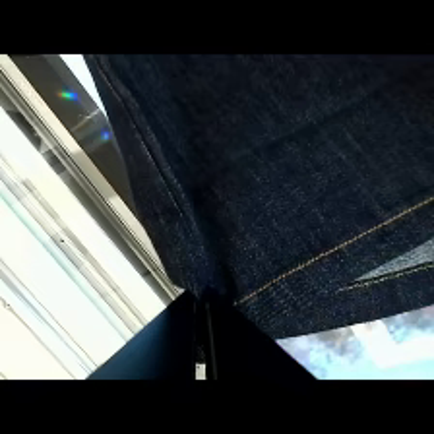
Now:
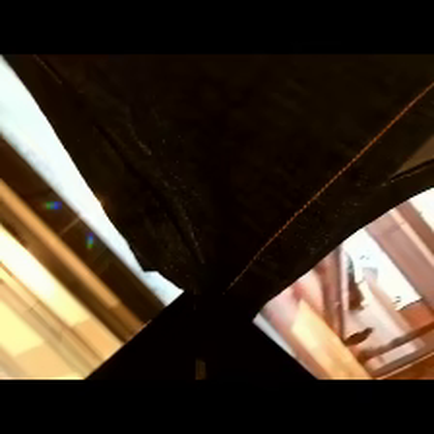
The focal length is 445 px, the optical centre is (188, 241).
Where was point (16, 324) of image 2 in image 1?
out of view
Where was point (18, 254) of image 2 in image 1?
out of view
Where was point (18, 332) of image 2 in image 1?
out of view
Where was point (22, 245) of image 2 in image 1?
out of view
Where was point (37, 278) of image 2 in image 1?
out of view
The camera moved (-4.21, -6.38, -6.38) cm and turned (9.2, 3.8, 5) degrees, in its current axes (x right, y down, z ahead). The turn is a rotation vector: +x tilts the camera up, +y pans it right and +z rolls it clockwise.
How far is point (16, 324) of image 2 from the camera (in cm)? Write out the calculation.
Same point in image 1: out of view, so can't triangulate
Depth: about 44.4 cm
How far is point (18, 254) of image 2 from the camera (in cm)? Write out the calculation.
Same point in image 1: out of view, so can't triangulate
Depth: about 41.2 cm
